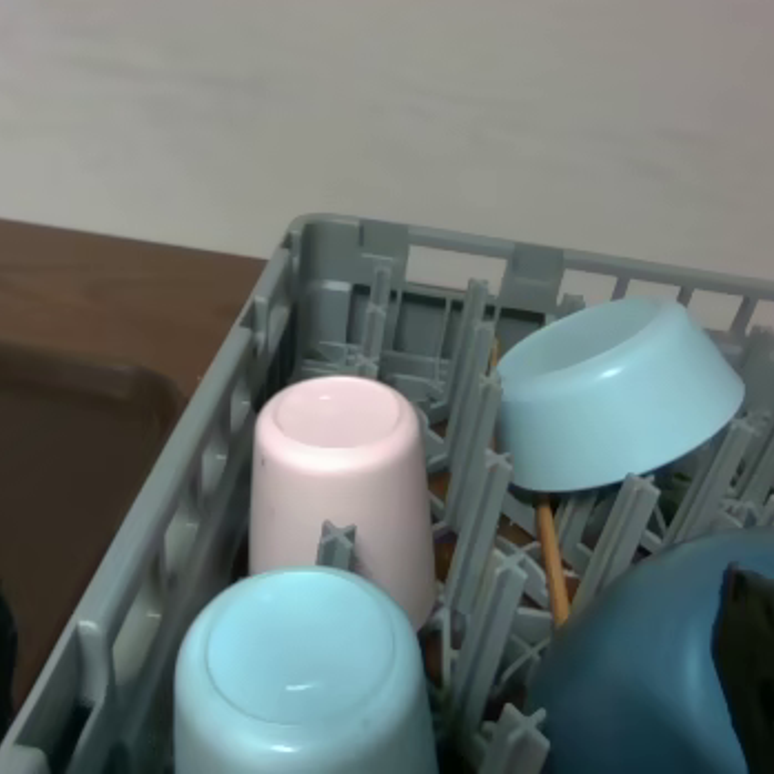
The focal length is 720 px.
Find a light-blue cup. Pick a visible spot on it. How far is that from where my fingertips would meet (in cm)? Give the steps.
Where the fingertips would meet: pixel (346, 636), depth ≈ 9.5 cm
Light-blue cup: pixel (302, 697), depth ≈ 15.4 cm
Forward = object depth - fingertip depth = 15.4 - 9.5 = 5.9 cm
Right of the fingertips ≈ -1.0 cm
Down from the fingertips ≈ 3.5 cm
Total distance = sqrt(forward^2 + right^2 + down^2) = sqrt(5.9^2 + (-1.0)^2 + 3.5^2) = 6.9 cm
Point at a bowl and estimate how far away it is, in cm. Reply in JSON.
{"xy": [624, 387], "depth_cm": 29.6}
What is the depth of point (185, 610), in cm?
23.5
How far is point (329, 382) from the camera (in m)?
0.27
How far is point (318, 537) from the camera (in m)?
0.24
